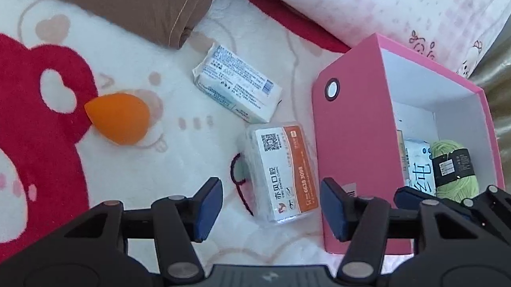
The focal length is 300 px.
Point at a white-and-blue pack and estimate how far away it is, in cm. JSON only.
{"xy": [238, 84], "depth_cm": 26.8}
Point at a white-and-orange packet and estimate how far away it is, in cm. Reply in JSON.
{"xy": [281, 176], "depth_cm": 25.1}
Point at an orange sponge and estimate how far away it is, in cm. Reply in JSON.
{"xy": [118, 118], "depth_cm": 20.3}
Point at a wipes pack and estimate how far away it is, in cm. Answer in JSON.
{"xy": [419, 168], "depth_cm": 36.8}
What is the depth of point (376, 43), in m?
0.260
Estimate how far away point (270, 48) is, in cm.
32.6
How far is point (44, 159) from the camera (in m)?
0.180
